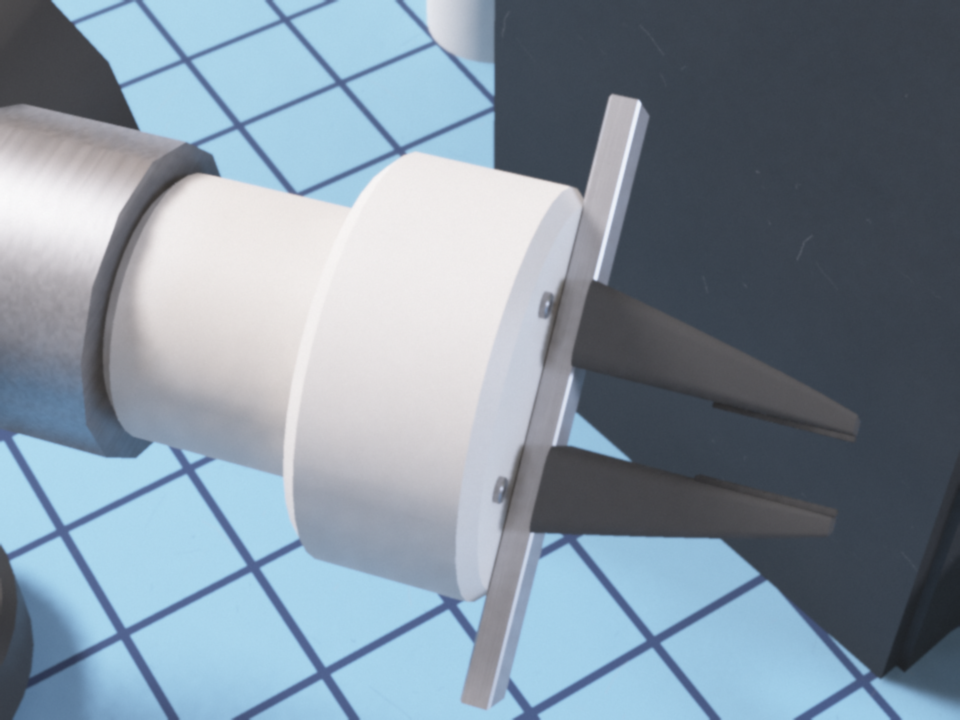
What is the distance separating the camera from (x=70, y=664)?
59.6 centimetres

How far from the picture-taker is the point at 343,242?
31.6 centimetres

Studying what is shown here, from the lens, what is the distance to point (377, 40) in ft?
2.598

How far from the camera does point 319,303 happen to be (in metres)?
0.313

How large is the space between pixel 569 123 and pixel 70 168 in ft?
0.812

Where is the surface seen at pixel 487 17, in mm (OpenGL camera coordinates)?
(3, 145, -763)

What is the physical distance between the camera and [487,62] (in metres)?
0.782

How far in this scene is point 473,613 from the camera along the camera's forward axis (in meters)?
0.608

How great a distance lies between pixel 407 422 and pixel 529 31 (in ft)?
0.881

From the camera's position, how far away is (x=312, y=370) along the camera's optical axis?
0.311 meters

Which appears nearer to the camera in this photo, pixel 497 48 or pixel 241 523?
pixel 497 48

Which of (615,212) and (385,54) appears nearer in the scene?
(615,212)

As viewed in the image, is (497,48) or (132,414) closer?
(132,414)

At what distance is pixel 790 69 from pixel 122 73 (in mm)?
396

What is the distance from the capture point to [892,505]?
533 millimetres

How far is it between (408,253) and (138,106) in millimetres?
480

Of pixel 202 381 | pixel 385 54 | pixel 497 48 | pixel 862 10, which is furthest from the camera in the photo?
pixel 385 54

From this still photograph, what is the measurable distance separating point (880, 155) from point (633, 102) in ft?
0.458

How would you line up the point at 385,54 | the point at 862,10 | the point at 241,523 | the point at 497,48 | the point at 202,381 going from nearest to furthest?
the point at 202,381, the point at 862,10, the point at 497,48, the point at 241,523, the point at 385,54

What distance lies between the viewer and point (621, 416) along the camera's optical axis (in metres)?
0.636

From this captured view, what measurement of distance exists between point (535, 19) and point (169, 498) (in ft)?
0.718

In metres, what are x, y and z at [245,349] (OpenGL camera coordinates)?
(-0.043, 0.002, -0.328)

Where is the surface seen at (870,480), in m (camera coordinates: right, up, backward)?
(0.116, -0.036, -0.535)
